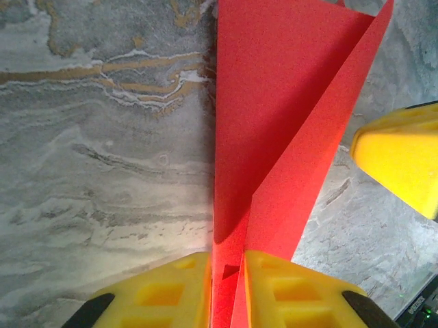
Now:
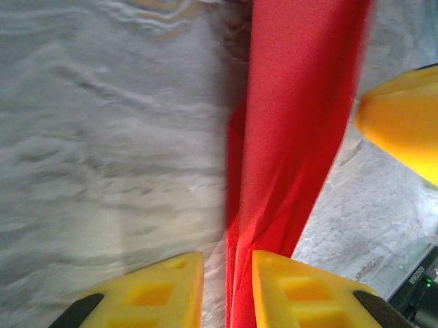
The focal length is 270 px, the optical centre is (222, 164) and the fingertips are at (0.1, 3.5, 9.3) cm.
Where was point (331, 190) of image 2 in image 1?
[317, 227]
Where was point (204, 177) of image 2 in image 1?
[194, 222]
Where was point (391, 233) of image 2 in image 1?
[384, 264]
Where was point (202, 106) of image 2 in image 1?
[193, 164]
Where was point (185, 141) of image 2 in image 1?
[176, 194]
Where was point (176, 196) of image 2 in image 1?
[168, 239]
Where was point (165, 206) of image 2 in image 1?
[158, 248]
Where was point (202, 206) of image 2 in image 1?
[191, 246]
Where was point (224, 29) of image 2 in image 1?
[212, 100]
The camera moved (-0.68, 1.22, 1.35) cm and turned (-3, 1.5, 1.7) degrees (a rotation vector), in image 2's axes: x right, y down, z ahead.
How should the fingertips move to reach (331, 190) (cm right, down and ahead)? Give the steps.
In image 1: (317, 227)
Lens distortion: small
Without the rotation = (317, 227) rotated by (3, -1.5, -1.7) degrees = (310, 209)
Shift in x = 310 - 331 = -21 px
Pixels from centre = 310 - 222 = 88 px
Depth = (focal length × move right - pixels from centre × move ahead) / shift = (270 × (-0.68) - 88 × 1.35) / (-21) = (-183.6 - 118.8) / (-21) = -302.4 / (-21) = 14.4 cm
Right of the camera = (x - centre x) × depth / focal length = (331 - 222) × 14.4 / 270 = 5.8 cm
Down from the camera = (y - centre y) × depth / focal length = (190 - 164) × 14.4 / 270 = 1.4 cm
Offset = (right, down, depth) - fingertips = (5.8, 1.4, 14.4) - (0.1, 3.5, 9.3) = (5.7, -2.1, 5.1) cm
Would closing now pinch that exact spot? no
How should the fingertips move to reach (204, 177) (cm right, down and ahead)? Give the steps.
In image 1: (194, 222)
Lens distortion: small
Without the rotation = (194, 222) rotated by (3, -1.5, -1.7) degrees = (189, 208)
Shift in y = 208 - 177 = 31 px
Pixels from centre = 208 - 164 = 44 px
Depth = (focal length × move down - pixels from centre × move ahead) / shift = (270 × 1.22 - 44 × 1.35) / 31 = (329.4 - 59.4) / 31 = 270 / 31 = 8.7 cm
Right of the camera = (x - centre x) × depth / focal length = (204 - 222) × 8.7 / 270 = -0.6 cm
Down from the camera = (y - centre y) × depth / focal length = (177 - 164) × 8.7 / 270 = 0.4 cm
Offset = (right, down, depth) - fingertips = (-0.6, 0.4, 8.7) - (0.1, 3.5, 9.3) = (-0.7, -3.1, -0.6) cm
Would closing now pinch that exact spot? no
